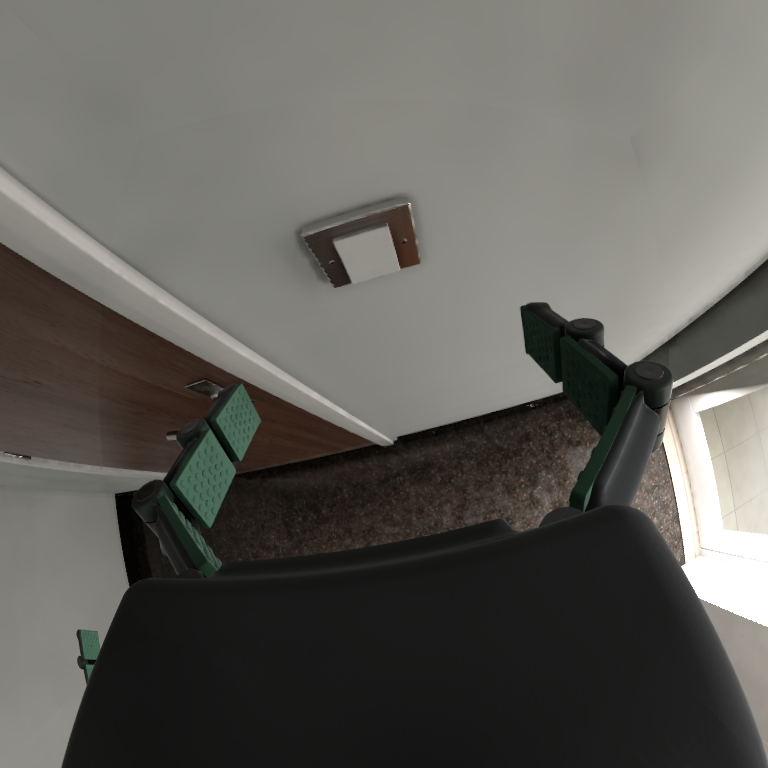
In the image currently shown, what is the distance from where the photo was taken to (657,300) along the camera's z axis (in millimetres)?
556

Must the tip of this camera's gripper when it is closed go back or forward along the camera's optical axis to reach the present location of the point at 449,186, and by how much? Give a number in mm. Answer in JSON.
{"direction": "forward", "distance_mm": 73}

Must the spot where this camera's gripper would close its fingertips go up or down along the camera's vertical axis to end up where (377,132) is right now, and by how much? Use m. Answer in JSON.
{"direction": "up", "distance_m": 0.146}

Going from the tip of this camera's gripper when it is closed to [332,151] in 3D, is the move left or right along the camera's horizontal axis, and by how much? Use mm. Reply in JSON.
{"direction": "left", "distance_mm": 31}

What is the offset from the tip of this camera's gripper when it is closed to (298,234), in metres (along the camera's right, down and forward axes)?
(-0.066, -0.108, 0.092)

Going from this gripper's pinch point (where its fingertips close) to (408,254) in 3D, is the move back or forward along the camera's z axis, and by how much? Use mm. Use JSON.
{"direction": "forward", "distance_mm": 134}

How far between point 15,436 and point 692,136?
1.150m

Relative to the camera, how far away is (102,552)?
1358 mm

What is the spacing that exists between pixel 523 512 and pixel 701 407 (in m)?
0.862

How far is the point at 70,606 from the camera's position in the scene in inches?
40.11

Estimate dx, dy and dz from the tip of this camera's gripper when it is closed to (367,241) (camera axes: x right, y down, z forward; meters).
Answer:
(-0.012, -0.103, 0.099)

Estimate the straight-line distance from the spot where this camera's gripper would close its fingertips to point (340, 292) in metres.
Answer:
0.210

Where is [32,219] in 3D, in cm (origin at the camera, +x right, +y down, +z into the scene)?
(-22.4, -10.5, 13.6)

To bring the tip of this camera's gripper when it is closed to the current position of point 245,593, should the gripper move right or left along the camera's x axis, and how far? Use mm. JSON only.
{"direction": "left", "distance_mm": 19}

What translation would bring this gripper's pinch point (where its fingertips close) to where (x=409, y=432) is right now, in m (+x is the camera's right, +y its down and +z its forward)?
(0.098, 0.192, 1.198)

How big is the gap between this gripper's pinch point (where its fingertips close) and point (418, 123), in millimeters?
155

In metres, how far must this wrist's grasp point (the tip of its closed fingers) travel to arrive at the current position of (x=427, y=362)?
0.465

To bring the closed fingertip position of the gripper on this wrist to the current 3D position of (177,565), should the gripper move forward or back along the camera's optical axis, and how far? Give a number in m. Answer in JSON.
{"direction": "back", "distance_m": 0.087}

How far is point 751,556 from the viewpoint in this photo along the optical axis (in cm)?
73.8

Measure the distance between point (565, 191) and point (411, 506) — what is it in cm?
133.0
